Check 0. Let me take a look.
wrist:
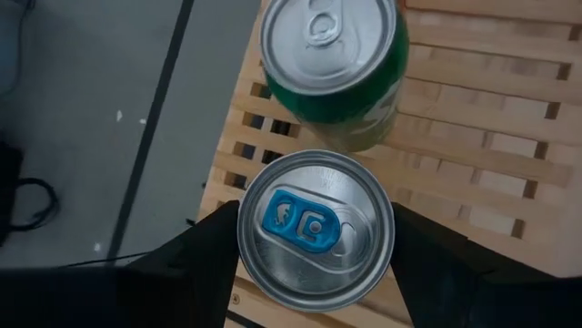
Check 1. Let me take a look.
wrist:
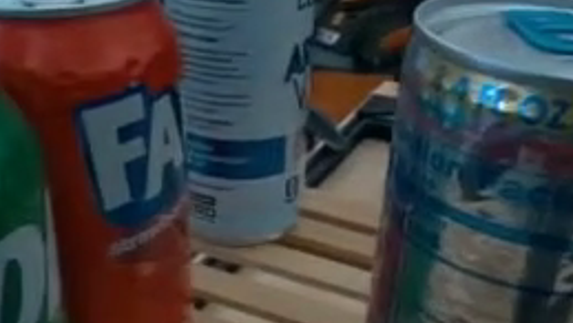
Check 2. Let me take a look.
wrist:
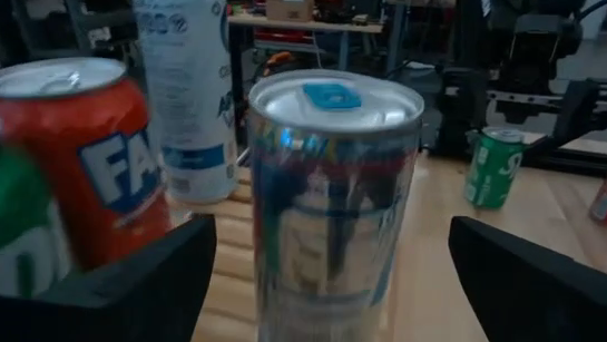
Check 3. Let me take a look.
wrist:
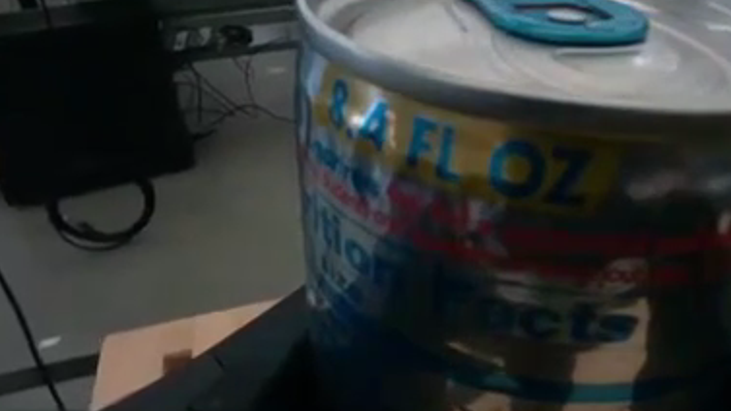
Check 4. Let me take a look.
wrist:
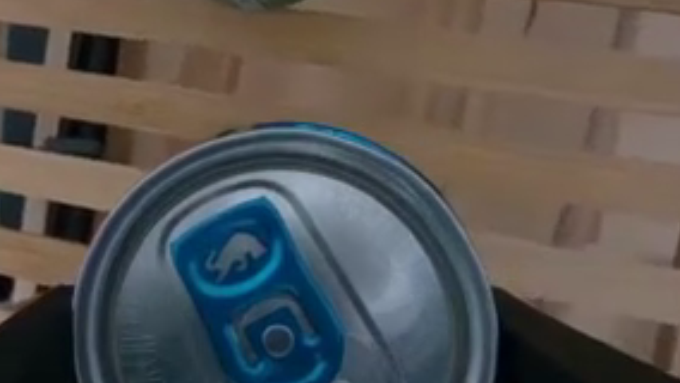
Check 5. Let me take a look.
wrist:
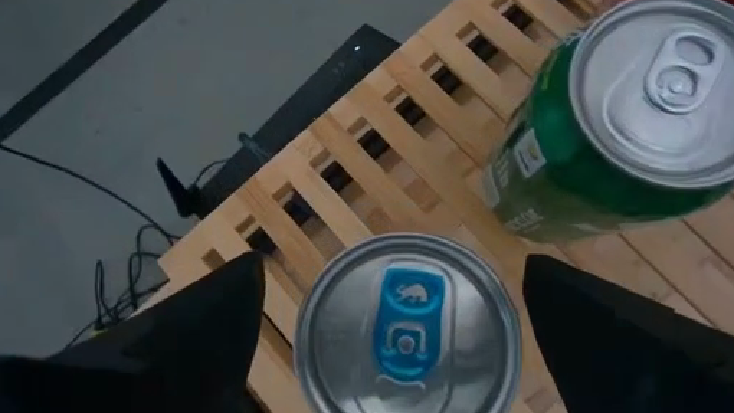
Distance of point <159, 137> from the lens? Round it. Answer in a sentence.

The camera is 1.3 m from point <159, 137>.

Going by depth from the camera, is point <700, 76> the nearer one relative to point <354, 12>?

Yes.

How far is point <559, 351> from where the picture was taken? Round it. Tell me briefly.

Approximately 0.1 m.

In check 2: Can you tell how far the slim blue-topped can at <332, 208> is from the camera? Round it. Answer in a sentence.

It's about 0.1 m away.

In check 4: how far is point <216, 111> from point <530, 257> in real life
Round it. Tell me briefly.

0.1 m or so.

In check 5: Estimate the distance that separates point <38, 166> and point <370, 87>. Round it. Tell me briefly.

approx 1.5 m

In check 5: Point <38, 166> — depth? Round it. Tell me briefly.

Roughly 1.4 m from the viewpoint.

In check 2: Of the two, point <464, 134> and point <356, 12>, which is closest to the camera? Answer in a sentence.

That's point <464, 134>.

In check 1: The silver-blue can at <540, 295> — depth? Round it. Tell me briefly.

0.1 m from the camera.

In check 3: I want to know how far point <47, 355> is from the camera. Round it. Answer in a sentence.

It's roughly 1.6 m from the lens.

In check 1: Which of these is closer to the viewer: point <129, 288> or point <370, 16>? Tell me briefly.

Point <129, 288>, it seems.

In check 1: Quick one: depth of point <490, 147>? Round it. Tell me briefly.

Roughly 0.1 m.

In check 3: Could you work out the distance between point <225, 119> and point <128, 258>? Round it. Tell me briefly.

Roughly 0.9 m in a straight line.

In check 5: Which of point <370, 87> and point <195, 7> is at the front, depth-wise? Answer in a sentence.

Point <370, 87> is closer.

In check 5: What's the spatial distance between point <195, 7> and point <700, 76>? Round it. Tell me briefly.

~1.5 m

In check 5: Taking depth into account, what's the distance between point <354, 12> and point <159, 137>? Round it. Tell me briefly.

Around 0.7 m.

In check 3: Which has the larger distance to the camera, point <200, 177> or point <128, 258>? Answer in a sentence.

I'd go with point <200, 177>.

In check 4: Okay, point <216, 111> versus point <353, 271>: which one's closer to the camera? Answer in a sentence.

That's point <353, 271>.

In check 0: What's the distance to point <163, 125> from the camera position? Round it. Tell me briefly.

Depth: 1.5 m.

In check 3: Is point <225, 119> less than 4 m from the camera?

Yes.

